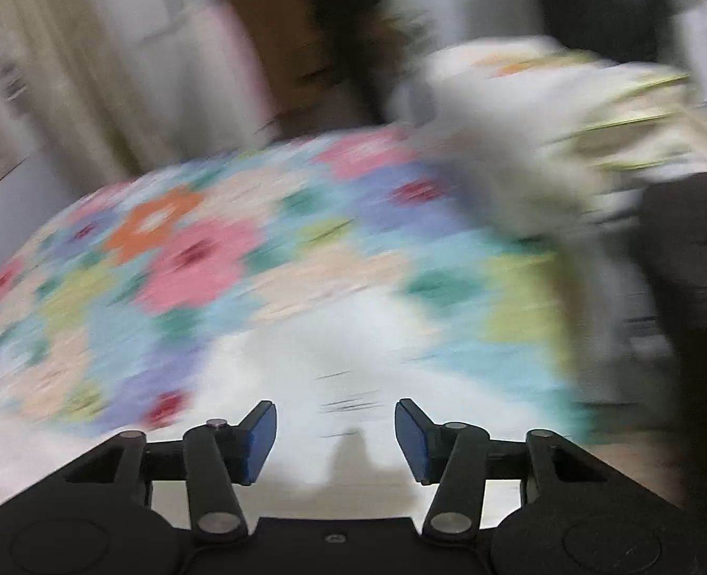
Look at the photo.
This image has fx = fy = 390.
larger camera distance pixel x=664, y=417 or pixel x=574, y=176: pixel x=574, y=176
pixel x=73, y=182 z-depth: 1136 mm
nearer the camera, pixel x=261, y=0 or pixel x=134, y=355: pixel x=134, y=355
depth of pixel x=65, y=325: 398 mm
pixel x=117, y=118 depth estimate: 996 mm
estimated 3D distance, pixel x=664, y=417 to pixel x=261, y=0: 943 mm
